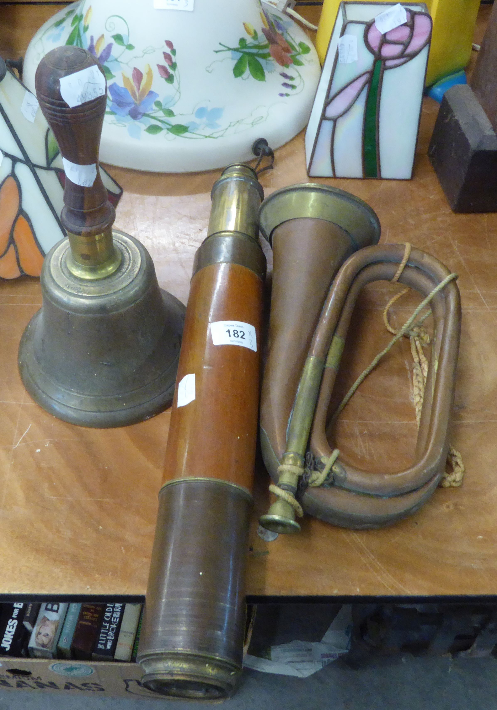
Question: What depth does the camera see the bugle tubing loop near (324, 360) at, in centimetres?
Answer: about 78.4 centimetres

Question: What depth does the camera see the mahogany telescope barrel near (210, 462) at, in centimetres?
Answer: about 71.7 centimetres

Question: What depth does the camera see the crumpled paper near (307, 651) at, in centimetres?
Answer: about 102.3 centimetres

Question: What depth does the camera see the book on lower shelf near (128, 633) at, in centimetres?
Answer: about 93.2 centimetres

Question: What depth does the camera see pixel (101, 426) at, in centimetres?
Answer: about 81.7 centimetres

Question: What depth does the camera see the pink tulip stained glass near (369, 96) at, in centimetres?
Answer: about 97.1 centimetres

